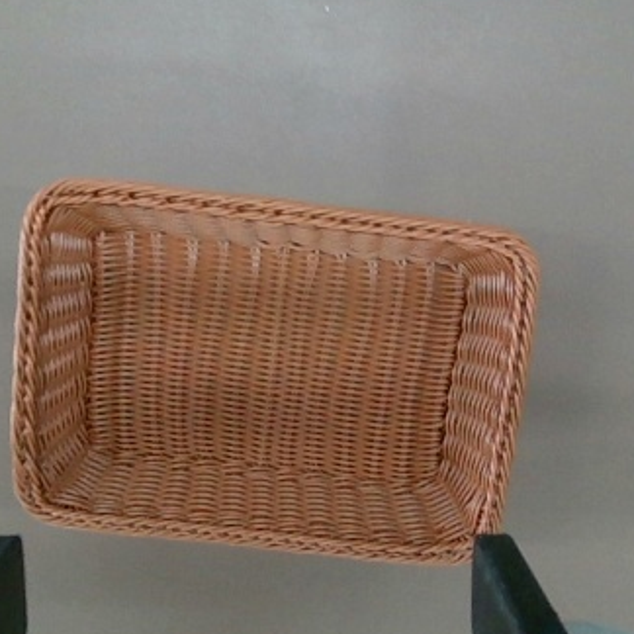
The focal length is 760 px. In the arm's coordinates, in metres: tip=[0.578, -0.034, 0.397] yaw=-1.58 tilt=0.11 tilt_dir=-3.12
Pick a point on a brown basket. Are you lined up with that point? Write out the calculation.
Brown basket: at (51, 357)
Where the gripper would land: (281, 245)
Gap right in the image ≈ -0.161 m
Gap up in the image ≈ -0.070 m
Image right, in the arm's axes = (cos(yaw), sin(yaw)) = (cos(-1.58), sin(-1.58)) = (-0.009, -1.000)
Image up, in the arm's axes = (-sin(yaw), cos(yaw)) = (1.000, -0.009)
Move = gap right × image right + gap up × image up = -0.161 × (-0.009, -1.000) + (-0.070) × (1.000, -0.009) = (-0.069, 0.162) m
New position = tip + move = (0.578, -0.034) + (-0.069, 0.162) = (0.509, 0.128) m
Distance to move = √((-0.069)² + 0.162²) = 0.176 m
Lined up (within 0.02 m)? 0.176 ≥ 0.02, so no
